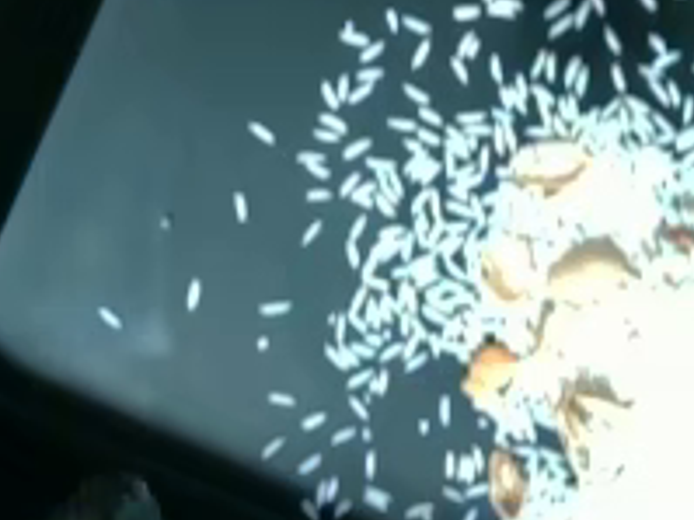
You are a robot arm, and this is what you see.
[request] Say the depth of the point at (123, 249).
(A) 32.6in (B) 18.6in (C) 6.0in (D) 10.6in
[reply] (D) 10.6in
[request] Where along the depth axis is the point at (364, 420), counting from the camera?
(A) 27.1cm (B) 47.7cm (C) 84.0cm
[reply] (A) 27.1cm
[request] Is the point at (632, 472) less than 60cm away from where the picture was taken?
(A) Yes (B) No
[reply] (A) Yes
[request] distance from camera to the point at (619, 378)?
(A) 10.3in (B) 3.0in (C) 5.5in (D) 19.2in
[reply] (A) 10.3in
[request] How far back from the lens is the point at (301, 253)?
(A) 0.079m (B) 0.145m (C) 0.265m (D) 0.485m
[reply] (C) 0.265m
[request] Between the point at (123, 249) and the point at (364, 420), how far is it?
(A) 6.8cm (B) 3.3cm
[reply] (A) 6.8cm
